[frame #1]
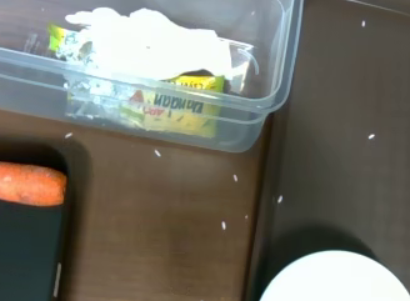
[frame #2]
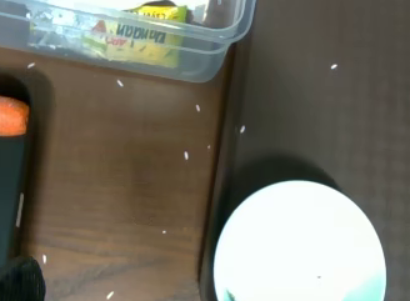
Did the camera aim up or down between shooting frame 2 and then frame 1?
Up
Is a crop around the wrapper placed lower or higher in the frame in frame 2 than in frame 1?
Higher
